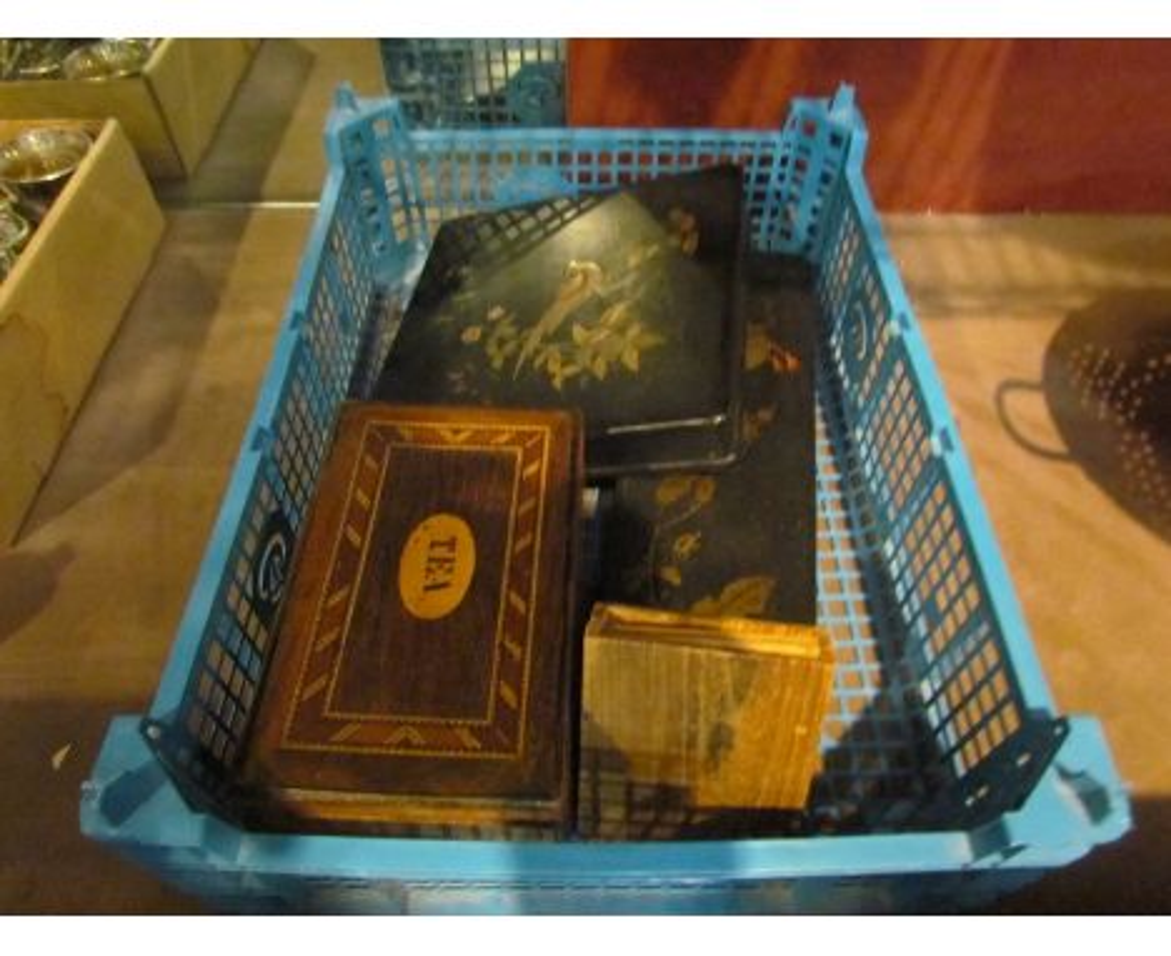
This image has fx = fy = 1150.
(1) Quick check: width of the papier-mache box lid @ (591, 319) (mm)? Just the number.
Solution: 191
